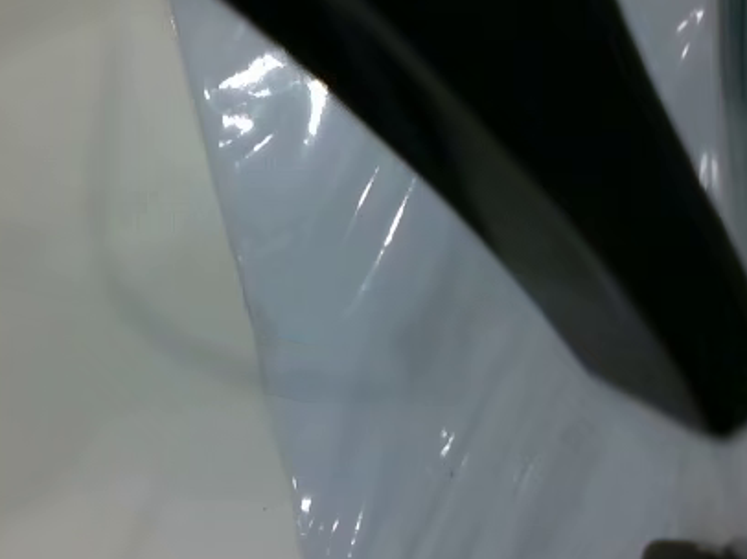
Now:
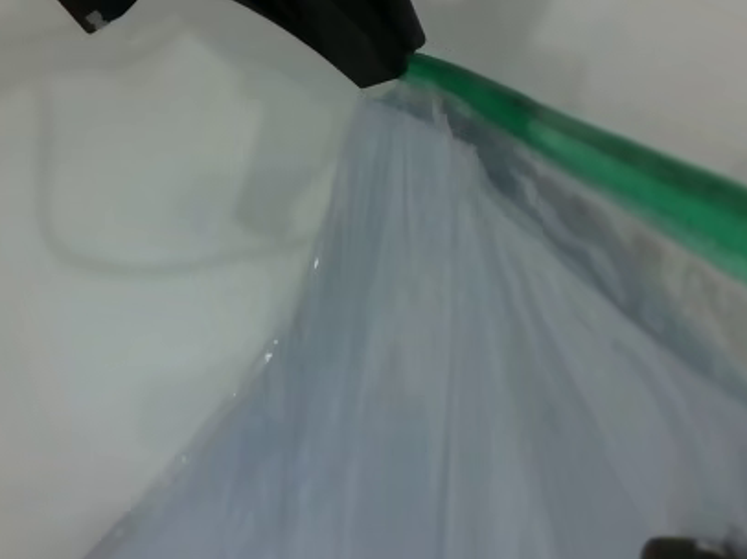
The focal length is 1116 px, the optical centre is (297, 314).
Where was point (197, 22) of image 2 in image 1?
out of view
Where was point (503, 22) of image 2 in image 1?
out of view
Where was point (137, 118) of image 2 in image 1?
out of view
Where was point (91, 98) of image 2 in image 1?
out of view
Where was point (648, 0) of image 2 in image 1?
out of view
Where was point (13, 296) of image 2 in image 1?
[81, 6]
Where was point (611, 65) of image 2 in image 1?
out of view
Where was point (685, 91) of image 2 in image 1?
out of view
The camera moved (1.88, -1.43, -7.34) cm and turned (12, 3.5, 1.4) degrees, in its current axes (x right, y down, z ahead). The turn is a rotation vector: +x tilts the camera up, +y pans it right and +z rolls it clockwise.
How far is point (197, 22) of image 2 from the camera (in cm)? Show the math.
Match in image 1: out of view, so can't triangulate
Estimated depth ≈ 47.9 cm
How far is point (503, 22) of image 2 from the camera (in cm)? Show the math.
Match in image 1: out of view, so can't triangulate
Estimated depth ≈ 43.6 cm
